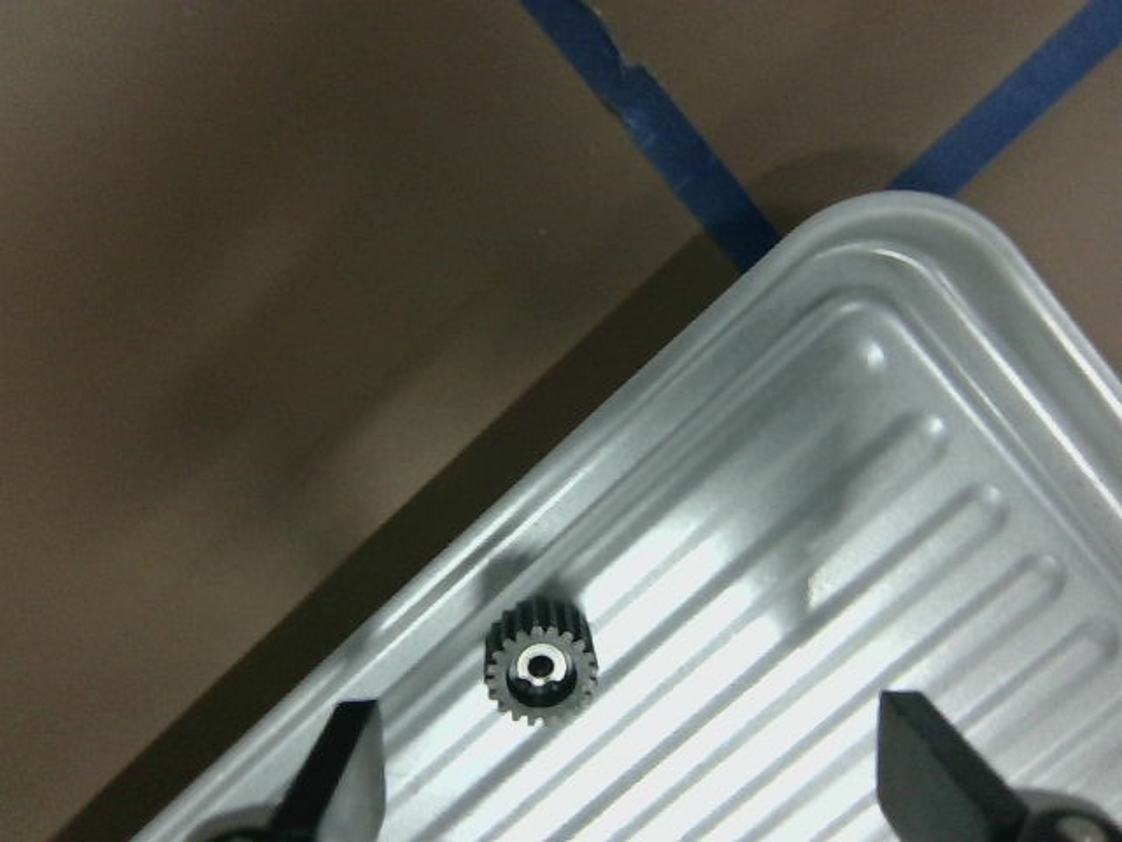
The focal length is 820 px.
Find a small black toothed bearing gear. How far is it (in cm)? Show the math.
Position in the image: (539, 667)
Opposite edges: (540, 597), (540, 720)
Apparent size = 720 - 597 = 123 px
Real size ≈ 2.2 cm
Depth = focal length * real size / apparent size = 820 * 2.2 / 123 = 14.7 cm
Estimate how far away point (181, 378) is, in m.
0.153
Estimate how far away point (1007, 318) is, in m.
0.151
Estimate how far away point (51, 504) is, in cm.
15.6
